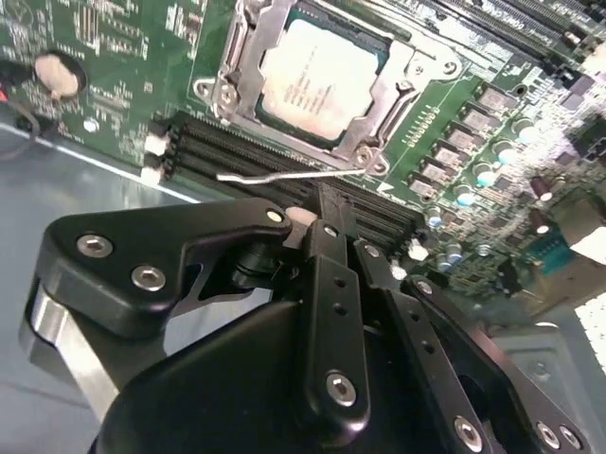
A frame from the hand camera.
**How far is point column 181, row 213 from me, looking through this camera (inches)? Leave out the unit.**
3.6

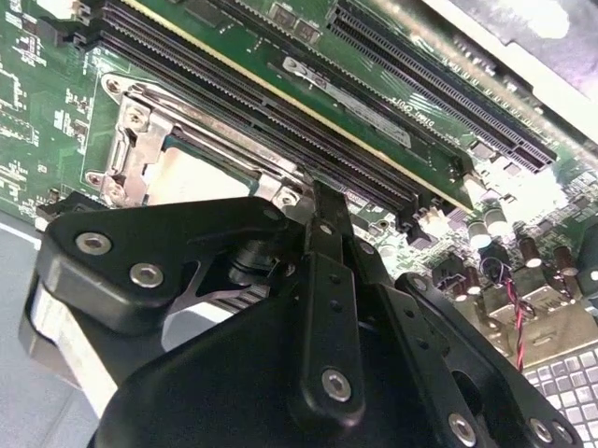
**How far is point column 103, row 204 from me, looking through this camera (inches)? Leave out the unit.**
7.5

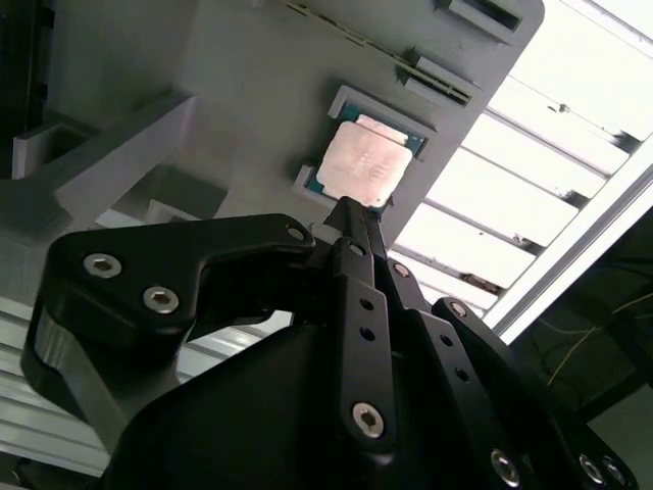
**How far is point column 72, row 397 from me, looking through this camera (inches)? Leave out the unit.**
3.0

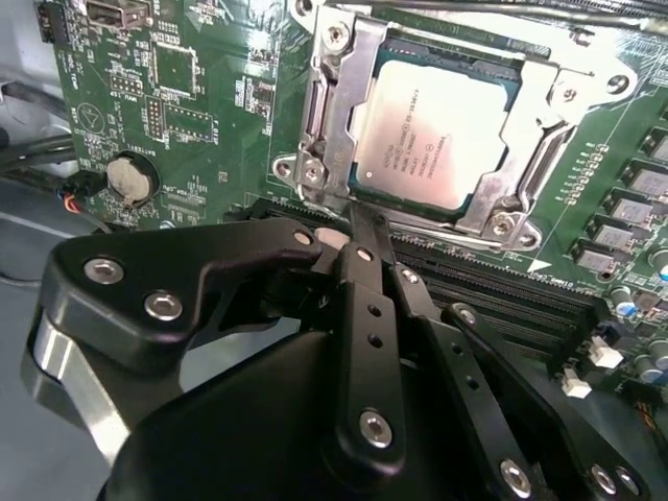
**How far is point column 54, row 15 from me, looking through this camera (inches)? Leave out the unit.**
5.8

